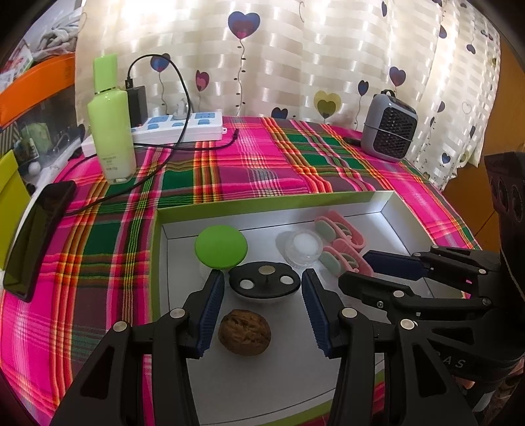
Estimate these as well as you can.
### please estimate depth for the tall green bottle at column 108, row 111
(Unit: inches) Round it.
Roughly 5 inches.

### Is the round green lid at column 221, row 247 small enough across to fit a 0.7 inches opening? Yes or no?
No.

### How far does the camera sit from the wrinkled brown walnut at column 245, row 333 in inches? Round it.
Roughly 4 inches.

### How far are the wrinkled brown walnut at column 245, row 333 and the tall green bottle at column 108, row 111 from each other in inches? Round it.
Roughly 9 inches.

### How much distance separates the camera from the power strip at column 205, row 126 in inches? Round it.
Roughly 11 inches.

